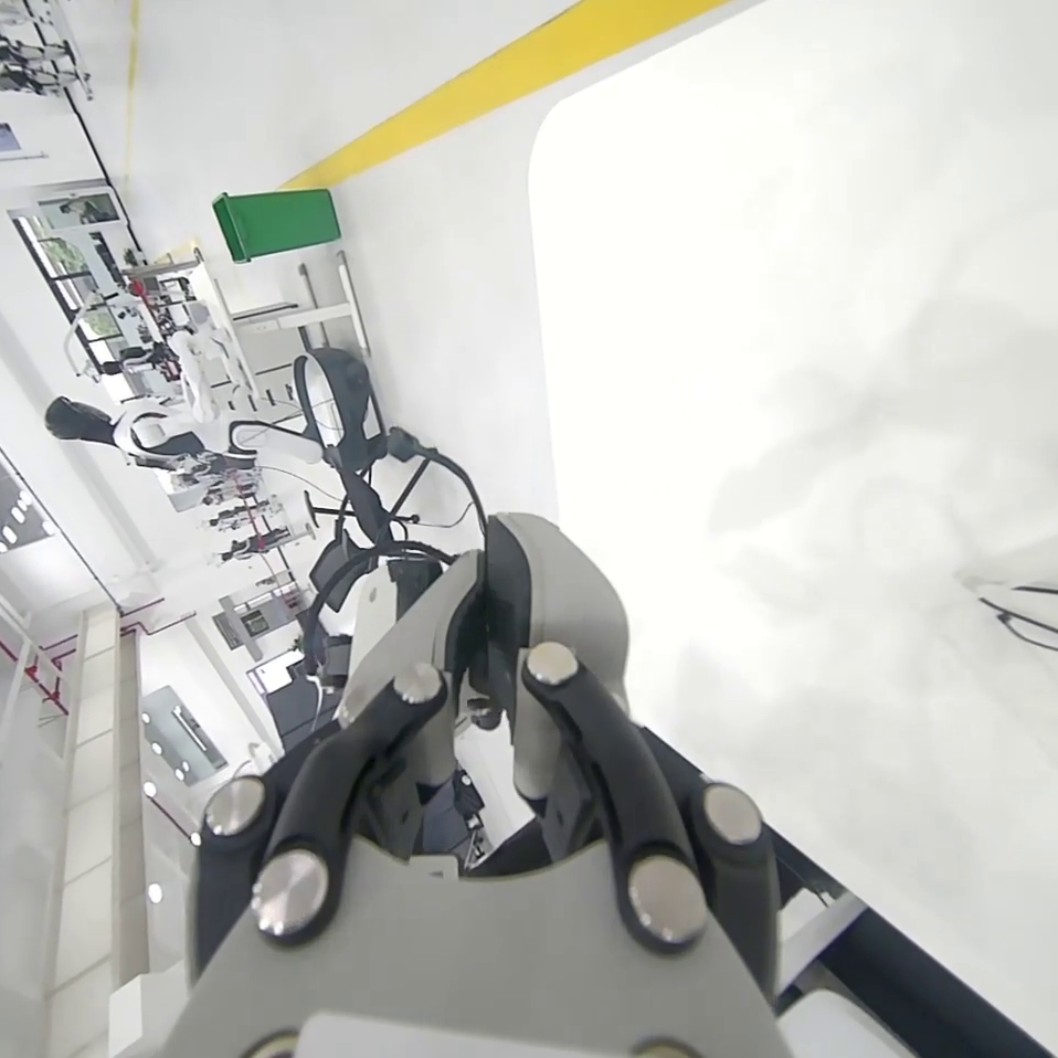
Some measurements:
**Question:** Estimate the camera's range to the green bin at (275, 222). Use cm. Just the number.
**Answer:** 213.7

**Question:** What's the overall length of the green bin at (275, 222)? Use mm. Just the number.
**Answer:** 501

